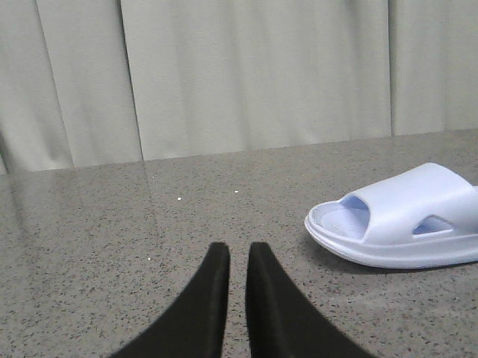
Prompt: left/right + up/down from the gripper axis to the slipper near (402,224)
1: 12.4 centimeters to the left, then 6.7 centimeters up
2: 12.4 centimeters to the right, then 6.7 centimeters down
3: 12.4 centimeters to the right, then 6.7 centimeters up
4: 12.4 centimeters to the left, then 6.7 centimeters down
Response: 2

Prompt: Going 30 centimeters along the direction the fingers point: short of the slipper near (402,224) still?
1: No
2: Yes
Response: 1

